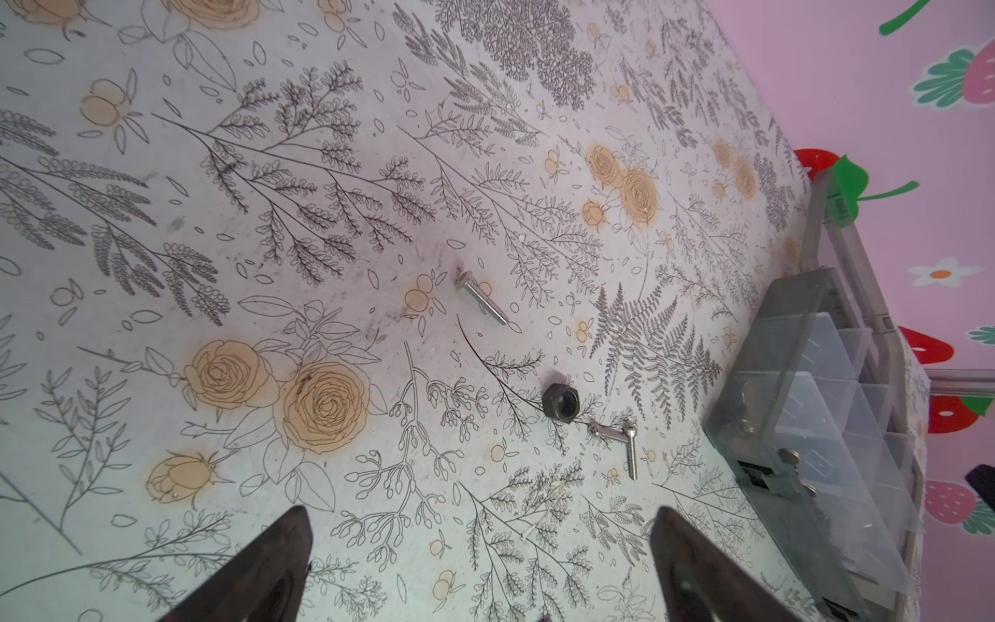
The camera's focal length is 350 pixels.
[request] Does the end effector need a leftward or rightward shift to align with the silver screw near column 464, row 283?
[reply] Left.
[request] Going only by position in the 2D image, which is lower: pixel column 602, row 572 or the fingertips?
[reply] Pixel column 602, row 572.
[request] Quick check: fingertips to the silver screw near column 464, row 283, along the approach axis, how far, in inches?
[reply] 4.7 in.
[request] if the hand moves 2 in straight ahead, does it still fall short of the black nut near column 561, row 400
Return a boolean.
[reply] True
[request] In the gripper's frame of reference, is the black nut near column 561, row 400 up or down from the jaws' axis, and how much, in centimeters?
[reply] Down by 5.3 cm.
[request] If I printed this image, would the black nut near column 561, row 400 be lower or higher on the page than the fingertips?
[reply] Higher.
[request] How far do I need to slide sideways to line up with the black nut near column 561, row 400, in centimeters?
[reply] Right by 4.7 cm.
